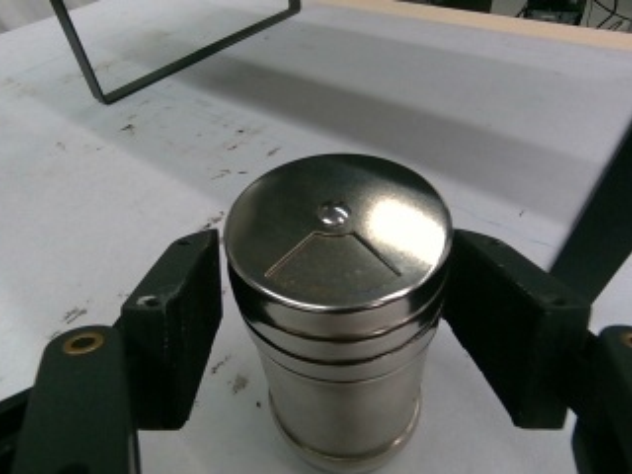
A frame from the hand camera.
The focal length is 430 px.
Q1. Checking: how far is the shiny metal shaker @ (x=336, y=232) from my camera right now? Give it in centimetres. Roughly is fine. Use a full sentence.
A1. The shiny metal shaker @ (x=336, y=232) appears at a camera distance of 7 cm.

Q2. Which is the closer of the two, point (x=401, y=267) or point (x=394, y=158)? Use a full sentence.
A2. When point (x=401, y=267) and point (x=394, y=158) are compared by distance to the camera, the closer is point (x=401, y=267).

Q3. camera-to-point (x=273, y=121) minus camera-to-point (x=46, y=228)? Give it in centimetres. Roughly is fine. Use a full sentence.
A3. Seen from the camera, point (x=273, y=121) lies further off than point (x=46, y=228) by about 6 cm.

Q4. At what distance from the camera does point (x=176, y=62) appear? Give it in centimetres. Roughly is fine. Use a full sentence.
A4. Relative to the camera, point (x=176, y=62) sits at a depth of 33 cm.

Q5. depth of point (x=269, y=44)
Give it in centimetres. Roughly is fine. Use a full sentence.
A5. The estimated depth of point (x=269, y=44) from the camera is 35 cm.

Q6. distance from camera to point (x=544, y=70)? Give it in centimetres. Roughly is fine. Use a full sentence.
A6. Seen from the camera, point (x=544, y=70) lies at a depth of 28 cm.

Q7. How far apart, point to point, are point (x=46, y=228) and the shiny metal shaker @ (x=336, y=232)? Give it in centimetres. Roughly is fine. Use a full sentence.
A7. The distance from point (x=46, y=228) to the shiny metal shaker @ (x=336, y=232) is 19 cm.

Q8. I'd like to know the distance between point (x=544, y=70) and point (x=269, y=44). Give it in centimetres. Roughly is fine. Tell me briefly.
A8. The estimated distance from point (x=269, y=44) to point (x=544, y=70) is 20 cm.

